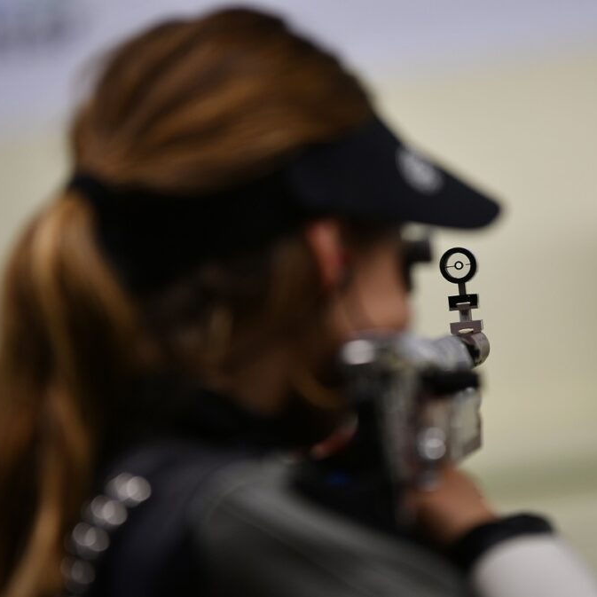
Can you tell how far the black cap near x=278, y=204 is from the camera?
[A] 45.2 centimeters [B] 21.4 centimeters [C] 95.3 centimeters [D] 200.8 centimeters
[C] 95.3 centimeters
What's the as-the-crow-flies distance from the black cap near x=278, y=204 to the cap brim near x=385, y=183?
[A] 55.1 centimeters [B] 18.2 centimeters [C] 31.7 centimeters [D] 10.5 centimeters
[D] 10.5 centimeters
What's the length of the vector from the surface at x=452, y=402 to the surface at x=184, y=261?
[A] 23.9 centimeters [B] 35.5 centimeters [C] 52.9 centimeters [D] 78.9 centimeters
[B] 35.5 centimeters
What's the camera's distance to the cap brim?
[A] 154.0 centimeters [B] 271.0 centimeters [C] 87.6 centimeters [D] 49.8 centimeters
[C] 87.6 centimeters
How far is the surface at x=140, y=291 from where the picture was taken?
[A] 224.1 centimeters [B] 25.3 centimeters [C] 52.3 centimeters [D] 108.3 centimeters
[D] 108.3 centimeters
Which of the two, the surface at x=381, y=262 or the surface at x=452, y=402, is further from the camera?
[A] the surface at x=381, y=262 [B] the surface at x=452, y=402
[A] the surface at x=381, y=262
